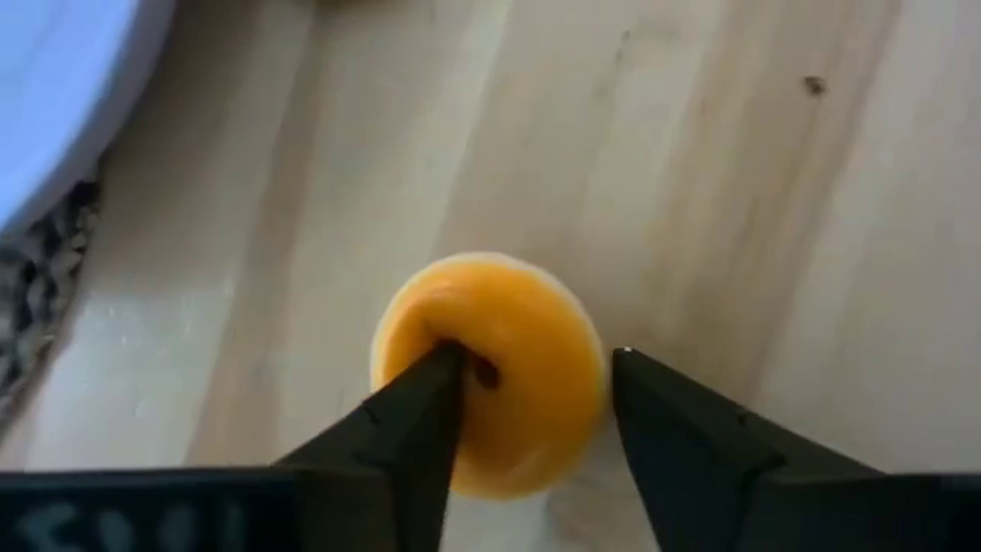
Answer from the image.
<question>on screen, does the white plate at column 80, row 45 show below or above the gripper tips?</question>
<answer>In the picture, the white plate at column 80, row 45 is above the gripper tips.</answer>
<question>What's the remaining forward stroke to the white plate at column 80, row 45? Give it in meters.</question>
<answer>That'd be 0.016 m.</answer>
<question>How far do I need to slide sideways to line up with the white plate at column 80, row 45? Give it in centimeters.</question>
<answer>9.6 cm left, roughly.</answer>
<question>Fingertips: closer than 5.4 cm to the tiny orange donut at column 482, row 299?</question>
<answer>Yes</answer>
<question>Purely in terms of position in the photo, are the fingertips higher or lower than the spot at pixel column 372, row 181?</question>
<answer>The fingertips are lower in the photo.</answer>
